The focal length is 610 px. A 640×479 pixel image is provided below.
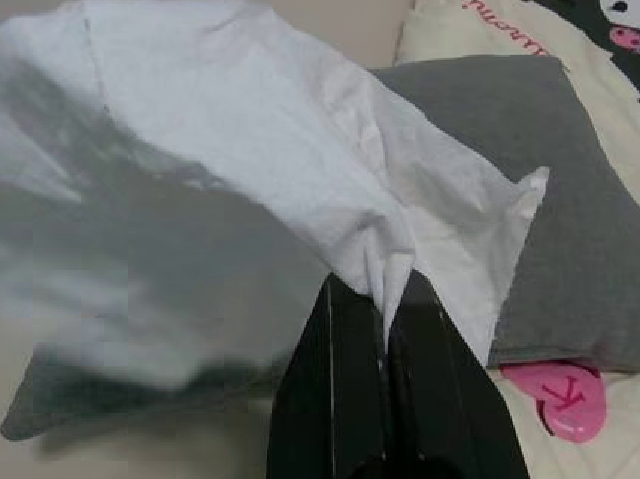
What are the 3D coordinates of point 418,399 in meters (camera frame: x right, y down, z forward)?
(0.012, 0.019, 0.073)

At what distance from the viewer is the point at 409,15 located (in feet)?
2.404

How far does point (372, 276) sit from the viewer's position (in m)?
0.087

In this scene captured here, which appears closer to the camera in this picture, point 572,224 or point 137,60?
point 137,60

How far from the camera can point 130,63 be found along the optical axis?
9.3 centimetres

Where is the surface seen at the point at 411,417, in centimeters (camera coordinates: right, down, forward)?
(1.1, 2.0, 7.2)

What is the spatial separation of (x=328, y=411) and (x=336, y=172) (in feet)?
0.123

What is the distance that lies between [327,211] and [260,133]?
0.058 ft

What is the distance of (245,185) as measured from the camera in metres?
0.091

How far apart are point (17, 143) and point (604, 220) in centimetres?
37.6

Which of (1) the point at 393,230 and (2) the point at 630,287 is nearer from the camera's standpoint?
(1) the point at 393,230

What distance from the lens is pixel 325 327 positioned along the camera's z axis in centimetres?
8.1

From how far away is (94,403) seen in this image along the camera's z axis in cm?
28.6

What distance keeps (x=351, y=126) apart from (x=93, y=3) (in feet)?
0.179

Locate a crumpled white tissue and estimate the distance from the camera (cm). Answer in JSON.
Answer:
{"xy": [202, 154], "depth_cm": 9.2}

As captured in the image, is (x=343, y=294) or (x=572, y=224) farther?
(x=572, y=224)

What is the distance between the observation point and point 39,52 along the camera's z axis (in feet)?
0.300

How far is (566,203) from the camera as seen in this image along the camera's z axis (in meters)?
0.392
